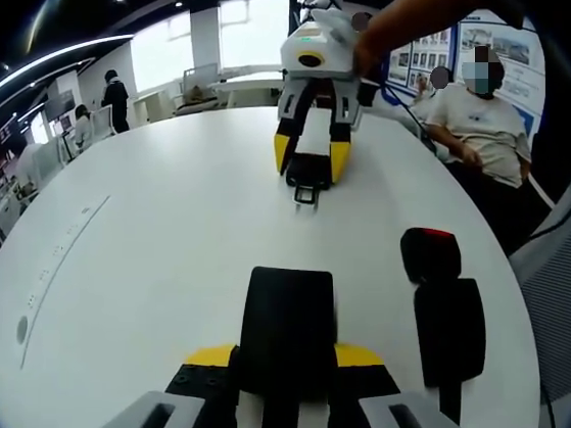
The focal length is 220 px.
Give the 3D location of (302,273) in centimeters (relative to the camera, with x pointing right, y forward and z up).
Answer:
(1.0, 11.4, -3.2)

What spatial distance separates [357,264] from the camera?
16.8 cm

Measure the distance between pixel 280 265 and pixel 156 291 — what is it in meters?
0.106

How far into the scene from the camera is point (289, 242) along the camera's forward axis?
186mm

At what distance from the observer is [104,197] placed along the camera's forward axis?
0.853 feet

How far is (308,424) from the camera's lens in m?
0.077

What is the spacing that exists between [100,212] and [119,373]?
23.8 centimetres

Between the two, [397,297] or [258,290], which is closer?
[258,290]

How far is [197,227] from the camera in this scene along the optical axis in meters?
0.201

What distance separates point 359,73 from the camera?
0.711 feet

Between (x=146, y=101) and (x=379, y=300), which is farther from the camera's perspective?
(x=146, y=101)

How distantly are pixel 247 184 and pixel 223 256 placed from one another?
4.37 inches

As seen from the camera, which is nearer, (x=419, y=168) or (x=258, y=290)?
(x=258, y=290)

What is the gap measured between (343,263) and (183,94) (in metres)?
2.915

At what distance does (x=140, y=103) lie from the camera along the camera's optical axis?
321.0 centimetres

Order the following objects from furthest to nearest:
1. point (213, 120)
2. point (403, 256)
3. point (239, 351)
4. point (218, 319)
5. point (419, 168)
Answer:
point (213, 120) > point (419, 168) > point (403, 256) > point (218, 319) > point (239, 351)

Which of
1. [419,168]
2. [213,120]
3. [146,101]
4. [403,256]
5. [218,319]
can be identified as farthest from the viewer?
[146,101]

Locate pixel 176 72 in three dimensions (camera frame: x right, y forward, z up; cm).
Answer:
(-229.2, 350.5, 320.0)

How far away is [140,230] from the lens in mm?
199

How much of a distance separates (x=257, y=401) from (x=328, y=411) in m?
0.043

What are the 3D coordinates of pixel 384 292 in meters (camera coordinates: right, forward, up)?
(0.078, 0.147, -0.059)

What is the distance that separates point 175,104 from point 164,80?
246.0 cm

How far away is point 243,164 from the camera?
0.974 feet
